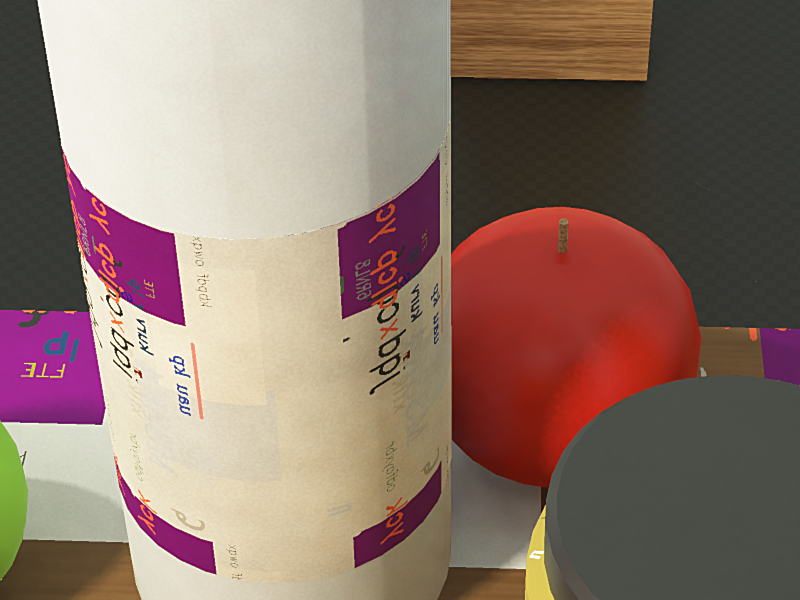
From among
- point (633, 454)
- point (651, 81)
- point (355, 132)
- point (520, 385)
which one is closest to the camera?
point (633, 454)

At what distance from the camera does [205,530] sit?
505 mm

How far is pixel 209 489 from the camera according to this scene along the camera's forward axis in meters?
0.494

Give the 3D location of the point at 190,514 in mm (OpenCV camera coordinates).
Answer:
(-51, 52, 504)

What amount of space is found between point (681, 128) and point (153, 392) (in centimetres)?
149.5

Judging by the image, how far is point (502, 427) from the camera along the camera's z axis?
54.8 cm

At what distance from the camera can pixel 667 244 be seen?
1.812m

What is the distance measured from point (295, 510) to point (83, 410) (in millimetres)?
137

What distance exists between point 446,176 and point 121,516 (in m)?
0.171

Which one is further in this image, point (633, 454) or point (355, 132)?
point (355, 132)

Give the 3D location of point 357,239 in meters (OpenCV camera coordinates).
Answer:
(-0.009, -0.013, 0.444)

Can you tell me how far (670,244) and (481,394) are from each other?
1.285 meters

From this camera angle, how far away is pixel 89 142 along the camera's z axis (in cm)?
43.5

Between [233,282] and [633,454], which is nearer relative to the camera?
[633,454]

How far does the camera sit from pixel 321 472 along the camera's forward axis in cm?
48.8

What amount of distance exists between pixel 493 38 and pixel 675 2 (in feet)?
0.753

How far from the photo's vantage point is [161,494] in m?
0.506

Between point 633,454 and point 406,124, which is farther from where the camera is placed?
point 406,124

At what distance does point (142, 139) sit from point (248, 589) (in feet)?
0.468

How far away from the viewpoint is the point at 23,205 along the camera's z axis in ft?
6.117

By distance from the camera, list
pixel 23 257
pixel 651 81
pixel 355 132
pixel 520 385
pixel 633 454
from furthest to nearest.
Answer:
1. pixel 651 81
2. pixel 23 257
3. pixel 520 385
4. pixel 355 132
5. pixel 633 454

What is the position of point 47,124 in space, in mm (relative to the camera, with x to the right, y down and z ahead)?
(-332, -165, 1948)

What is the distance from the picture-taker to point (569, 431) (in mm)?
544
